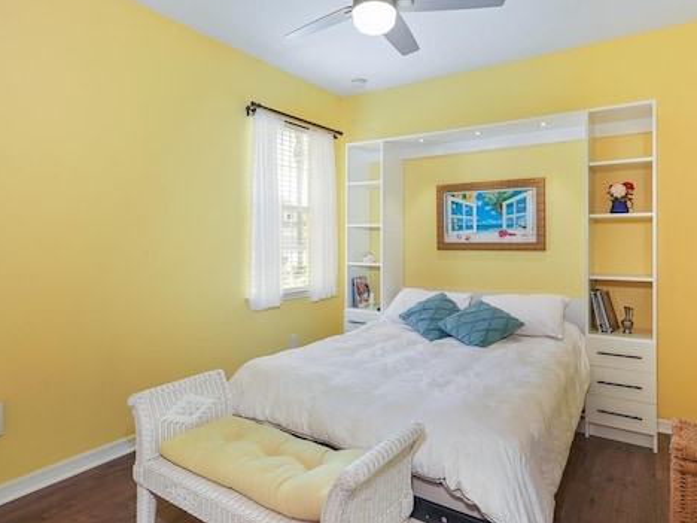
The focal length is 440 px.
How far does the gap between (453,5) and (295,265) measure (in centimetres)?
252

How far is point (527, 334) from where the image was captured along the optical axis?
2.90 m

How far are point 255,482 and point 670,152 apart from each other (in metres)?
3.19

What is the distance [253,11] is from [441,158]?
6.40ft

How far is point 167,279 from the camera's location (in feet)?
9.94

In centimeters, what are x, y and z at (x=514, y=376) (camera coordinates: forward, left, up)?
(211, -82, -56)

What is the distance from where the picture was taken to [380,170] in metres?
4.09

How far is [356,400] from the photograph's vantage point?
6.32ft

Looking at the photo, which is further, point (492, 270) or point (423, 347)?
point (492, 270)

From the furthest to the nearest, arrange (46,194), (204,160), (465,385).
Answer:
(204,160) → (46,194) → (465,385)

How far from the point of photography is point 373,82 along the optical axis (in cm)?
400

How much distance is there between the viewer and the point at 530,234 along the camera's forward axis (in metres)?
3.44

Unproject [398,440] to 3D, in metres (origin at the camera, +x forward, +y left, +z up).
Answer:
(1.45, -0.17, -0.59)

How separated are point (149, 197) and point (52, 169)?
0.56 m

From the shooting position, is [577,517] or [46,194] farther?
[46,194]

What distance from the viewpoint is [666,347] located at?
2883 millimetres

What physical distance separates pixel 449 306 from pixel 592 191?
1.35 metres

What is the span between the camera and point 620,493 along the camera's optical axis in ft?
7.24

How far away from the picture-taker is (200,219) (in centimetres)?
322

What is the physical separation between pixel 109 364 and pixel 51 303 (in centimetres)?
50

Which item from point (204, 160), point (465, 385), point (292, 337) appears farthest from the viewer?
point (292, 337)

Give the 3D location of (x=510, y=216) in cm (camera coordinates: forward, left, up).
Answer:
(353, -135, 37)

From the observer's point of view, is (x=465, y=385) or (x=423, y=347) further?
(x=423, y=347)
